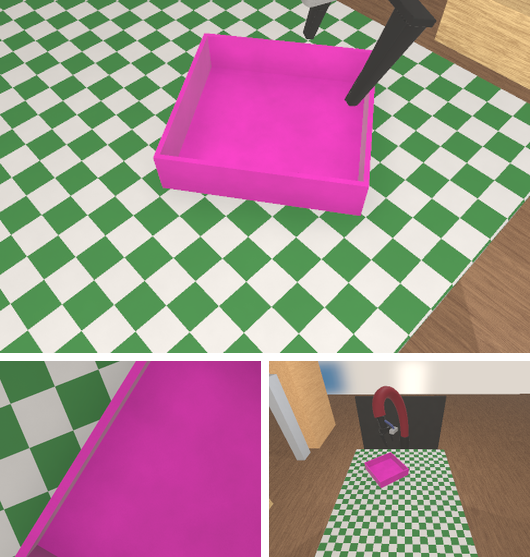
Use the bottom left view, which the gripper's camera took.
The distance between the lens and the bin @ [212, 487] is 263 millimeters.
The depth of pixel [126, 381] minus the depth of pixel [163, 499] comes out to -51 millimeters.
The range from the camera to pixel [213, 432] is 265 millimeters.
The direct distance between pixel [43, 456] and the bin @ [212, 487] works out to 134 millimeters.
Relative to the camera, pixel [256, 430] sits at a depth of 269 millimeters.
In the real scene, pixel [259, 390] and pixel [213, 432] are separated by 50 millimeters, point to point.
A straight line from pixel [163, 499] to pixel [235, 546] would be 70 millimeters long.
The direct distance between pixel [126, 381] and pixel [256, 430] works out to 122 millimeters.
